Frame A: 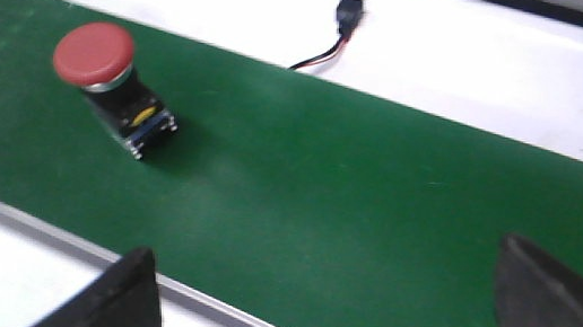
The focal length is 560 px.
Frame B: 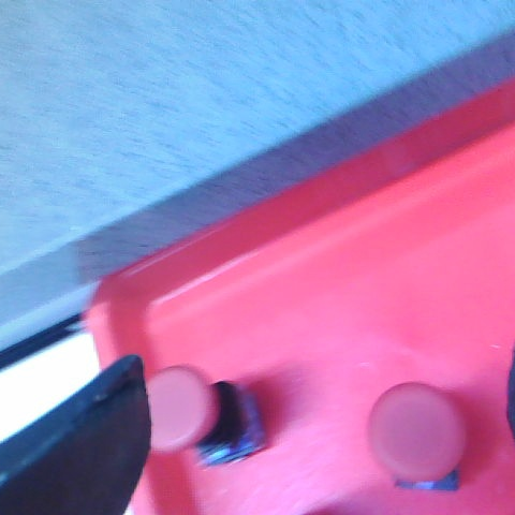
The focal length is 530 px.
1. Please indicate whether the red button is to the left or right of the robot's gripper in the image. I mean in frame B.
right
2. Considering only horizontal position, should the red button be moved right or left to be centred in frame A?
right
